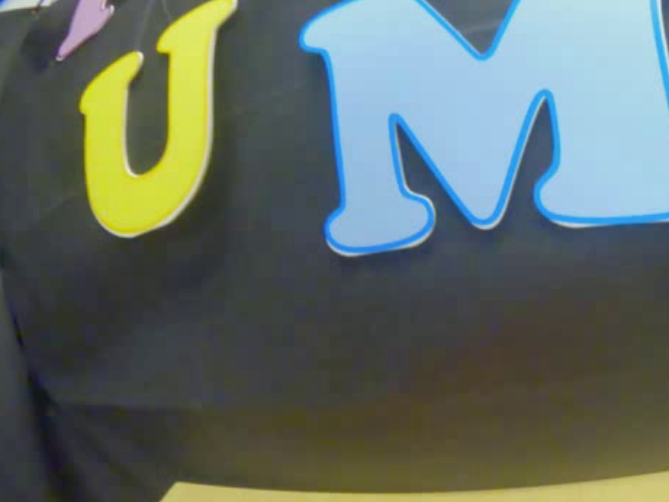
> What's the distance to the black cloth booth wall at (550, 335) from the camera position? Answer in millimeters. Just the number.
356
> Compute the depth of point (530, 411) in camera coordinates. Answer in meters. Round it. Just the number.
0.38
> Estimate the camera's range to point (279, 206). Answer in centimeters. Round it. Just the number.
42
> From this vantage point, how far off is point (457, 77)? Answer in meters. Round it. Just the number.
0.32
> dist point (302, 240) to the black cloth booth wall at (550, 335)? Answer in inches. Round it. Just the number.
9
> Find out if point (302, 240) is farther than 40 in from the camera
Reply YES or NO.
NO.
